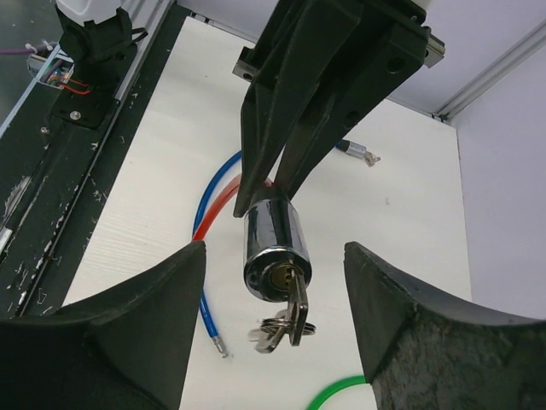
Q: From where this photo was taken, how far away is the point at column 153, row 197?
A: 20.7 inches
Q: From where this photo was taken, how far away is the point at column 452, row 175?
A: 30.8 inches
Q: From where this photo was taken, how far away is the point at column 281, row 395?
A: 19.0 inches
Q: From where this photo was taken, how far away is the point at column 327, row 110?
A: 6.6 inches
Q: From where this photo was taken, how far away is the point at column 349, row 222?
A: 24.9 inches
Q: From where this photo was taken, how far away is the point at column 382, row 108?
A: 31.0 inches
